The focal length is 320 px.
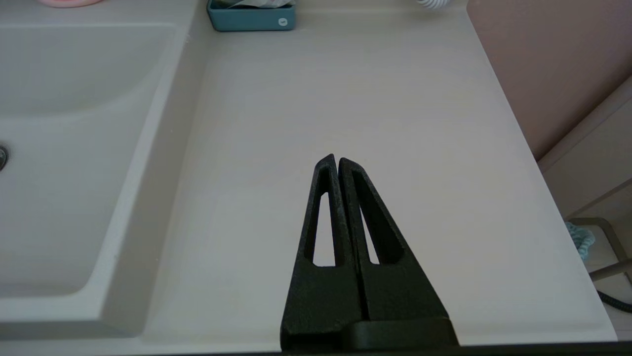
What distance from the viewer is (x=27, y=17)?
0.42 metres

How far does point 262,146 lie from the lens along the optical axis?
358 millimetres

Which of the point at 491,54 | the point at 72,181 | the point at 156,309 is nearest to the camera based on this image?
the point at 156,309

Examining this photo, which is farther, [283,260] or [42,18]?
[42,18]

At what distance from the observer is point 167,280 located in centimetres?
27.9

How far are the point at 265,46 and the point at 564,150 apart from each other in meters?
0.75

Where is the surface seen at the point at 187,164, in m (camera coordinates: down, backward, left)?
(-0.016, -0.345, 0.142)

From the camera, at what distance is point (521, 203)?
317 mm

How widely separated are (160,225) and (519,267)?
0.33 metres

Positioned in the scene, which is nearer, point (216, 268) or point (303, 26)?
point (216, 268)

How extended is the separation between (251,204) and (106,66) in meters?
0.32

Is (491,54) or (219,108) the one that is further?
(491,54)

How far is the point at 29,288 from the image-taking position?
1.002ft

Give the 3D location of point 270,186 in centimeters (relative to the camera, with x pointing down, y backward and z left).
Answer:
(0.7, -33.0, 4.9)

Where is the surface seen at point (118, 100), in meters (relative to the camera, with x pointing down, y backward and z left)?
(-0.114, -0.456, 0.288)

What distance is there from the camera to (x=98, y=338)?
0.25m

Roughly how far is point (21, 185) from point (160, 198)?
0.23 meters

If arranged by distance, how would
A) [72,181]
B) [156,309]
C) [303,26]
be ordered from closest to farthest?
1. [156,309]
2. [72,181]
3. [303,26]

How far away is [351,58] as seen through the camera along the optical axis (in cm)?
43.8

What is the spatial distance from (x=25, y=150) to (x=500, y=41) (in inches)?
29.64

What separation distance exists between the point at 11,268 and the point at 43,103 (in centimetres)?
26.9

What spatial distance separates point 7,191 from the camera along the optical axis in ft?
1.24

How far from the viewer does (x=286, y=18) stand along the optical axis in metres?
0.45
